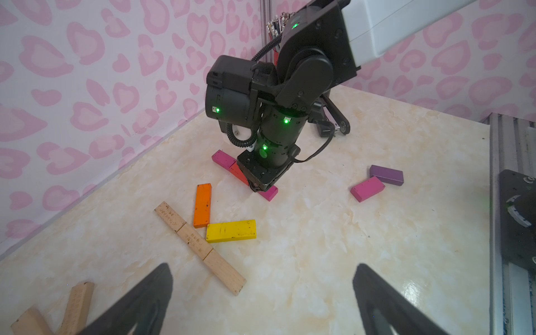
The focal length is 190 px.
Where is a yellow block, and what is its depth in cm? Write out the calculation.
Pixel: (237, 231)
Endpoints: (206, 233), (255, 229)
Span in the image = sqrt((255 - 206)^2 + (233 - 229)^2) = 49 px
Physical span ≈ 9.1 cm
Depth = focal length * physical span / span in the image = 190 * 9.1 / 49 = 35.3 cm
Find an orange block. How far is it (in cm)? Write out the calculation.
Pixel: (201, 214)
Endpoints: (200, 227), (204, 184)
Span in the image = sqrt((204 - 200)^2 + (227 - 184)^2) = 43 px
Physical span ≈ 8.7 cm
Depth = focal length * physical span / span in the image = 190 * 8.7 / 43 = 38.4 cm
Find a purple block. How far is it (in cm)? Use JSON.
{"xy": [389, 176], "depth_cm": 38.6}
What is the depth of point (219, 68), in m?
0.198
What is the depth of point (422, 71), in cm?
53.7
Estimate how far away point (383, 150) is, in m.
0.449
